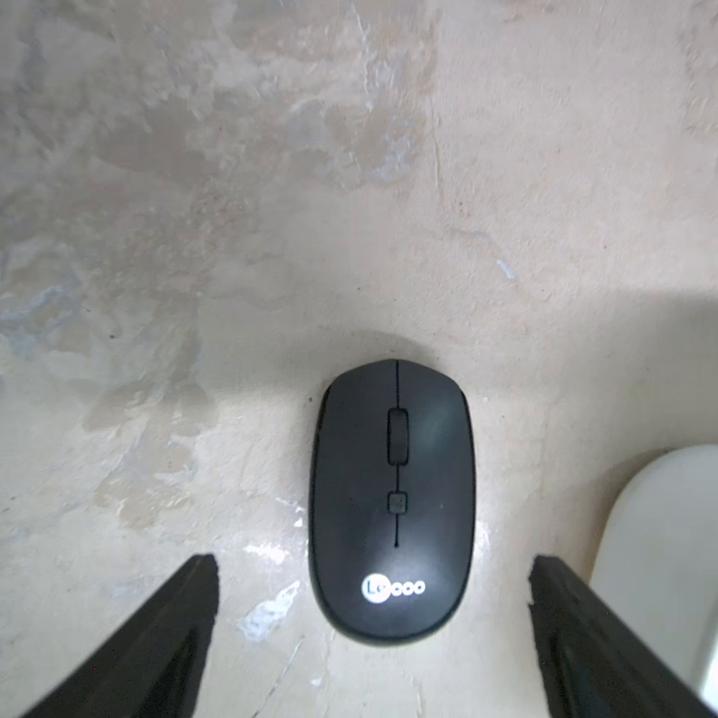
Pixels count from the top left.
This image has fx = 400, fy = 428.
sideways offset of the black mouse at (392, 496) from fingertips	0.3 cm right
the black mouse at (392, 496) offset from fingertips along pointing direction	3.1 cm
